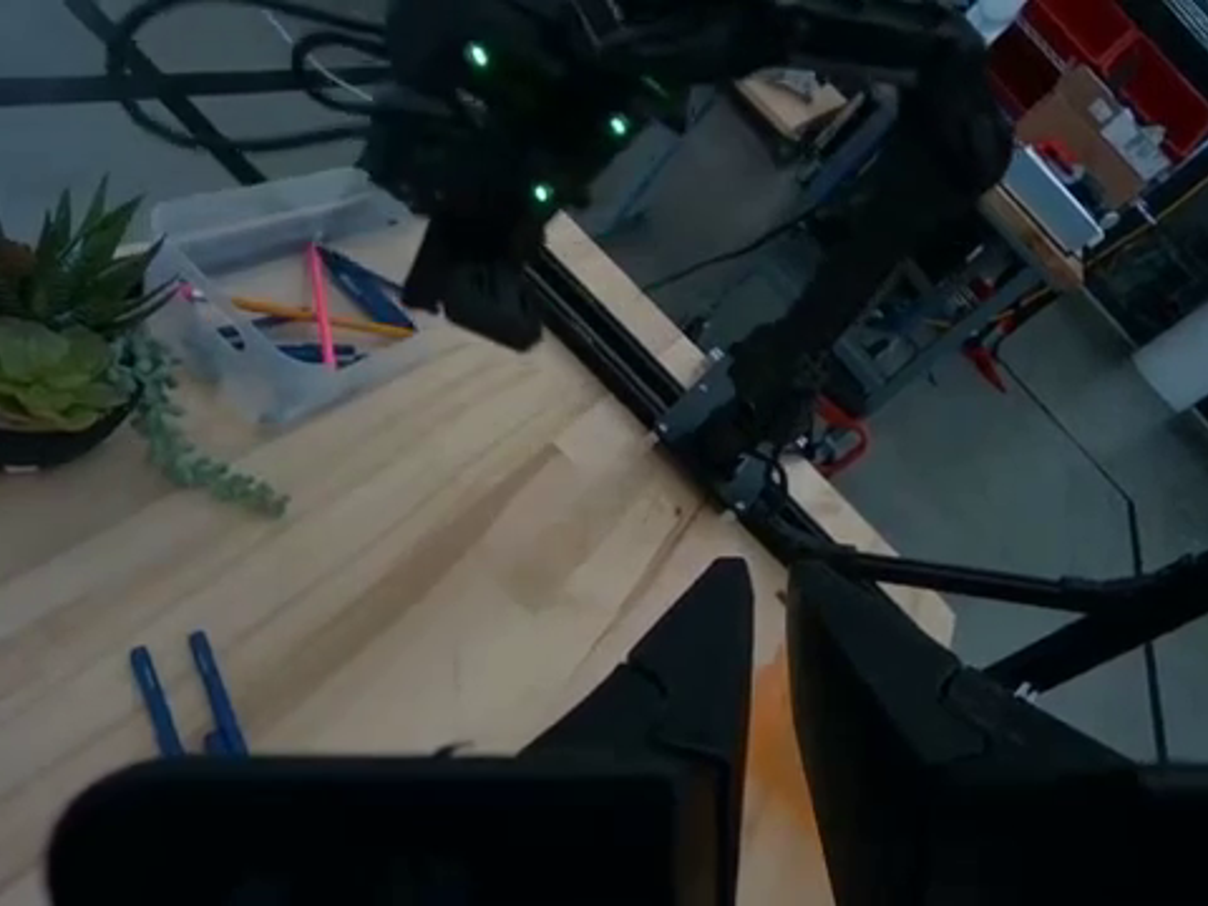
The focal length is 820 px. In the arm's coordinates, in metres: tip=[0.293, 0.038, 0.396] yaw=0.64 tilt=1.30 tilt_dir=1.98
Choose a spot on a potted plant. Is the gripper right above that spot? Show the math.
Potted plant: pixel (26, 363)
Where the gripper would land: below the picture
Offset right in the picture ≈ -0.179 m
Offset up in the picture ≈ 0.253 m
Picture right, in the arm's axes = (cos(yaw), sin(yaw)) = (cos(0.64), sin(0.64)) = (0.802, 0.597)
Picture up, in the arm's axes = (-sin(yaw), cos(yaw)) = (-0.597, 0.802)
Move = offset right * picture right + offset up * picture up = -0.179 * (0.802, 0.597) + 0.253 * (-0.597, 0.802) = (-0.295, 0.096) m
Target = tip + move = (0.293, 0.038) + (-0.295, 0.096) = (-0.002, 0.134) m
Distance to move = sqrt((-0.295)^2 + 0.096^2) = 0.310 m
Lined up (within 0.02 m)? 0.310 >= 0.02, so no
